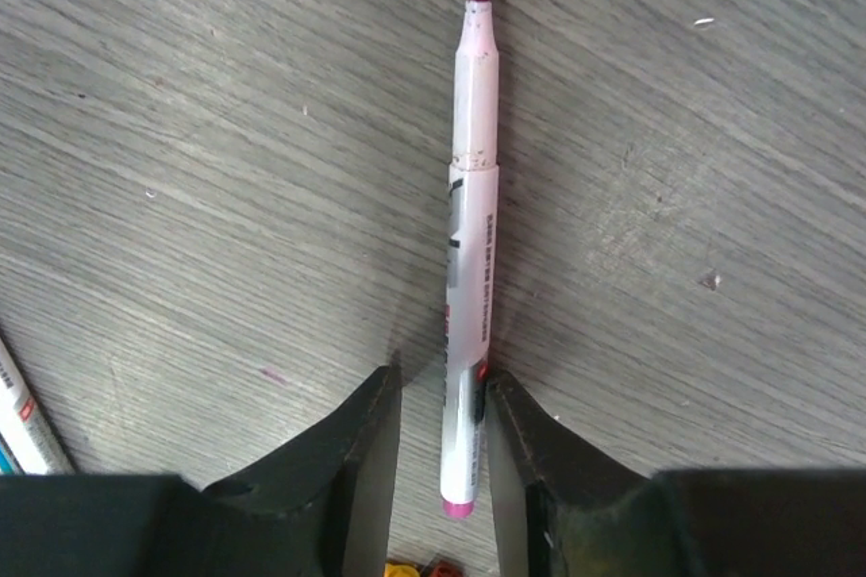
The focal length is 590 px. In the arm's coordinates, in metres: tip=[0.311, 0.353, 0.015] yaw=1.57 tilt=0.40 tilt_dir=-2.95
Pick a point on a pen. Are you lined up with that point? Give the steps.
Pen: at (476, 58)
Going straight down, the gripper lands at: (439, 379)
Offset right in the picture ≈ 0.009 m
Offset up in the picture ≈ 0.077 m
Picture right, in the arm's axes = (cos(yaw), sin(yaw)) = (cos(1.57), sin(1.57)) = (0.001, 1.000)
Picture up, in the arm's axes = (-sin(yaw), cos(yaw)) = (-1.000, 0.001)
Move = offset right × picture right + offset up × picture up = 0.009 × (0.001, 1.000) + 0.077 × (-1.000, 0.001) = (-0.077, 0.009) m
Target = tip + move = (0.311, 0.353) + (-0.077, 0.009) = (0.234, 0.362) m
Length of the move = √((-0.077)² + 0.009²) = 0.078 m
Lined up (within 0.02 m)? 0.078 ≥ 0.02, so no
